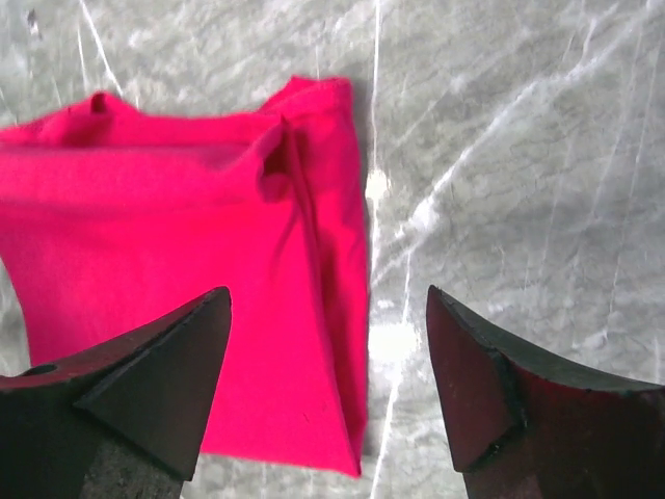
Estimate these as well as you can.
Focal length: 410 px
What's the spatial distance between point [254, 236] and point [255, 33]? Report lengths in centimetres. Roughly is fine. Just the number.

12

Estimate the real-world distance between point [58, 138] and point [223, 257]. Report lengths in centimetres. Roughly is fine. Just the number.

13

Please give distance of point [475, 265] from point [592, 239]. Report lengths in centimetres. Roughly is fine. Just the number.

6

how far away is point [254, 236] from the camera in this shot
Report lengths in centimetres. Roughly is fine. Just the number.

21

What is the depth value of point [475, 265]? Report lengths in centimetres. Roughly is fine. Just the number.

21

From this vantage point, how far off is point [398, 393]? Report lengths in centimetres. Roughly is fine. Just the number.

24

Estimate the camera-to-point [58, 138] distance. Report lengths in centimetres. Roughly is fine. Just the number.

24

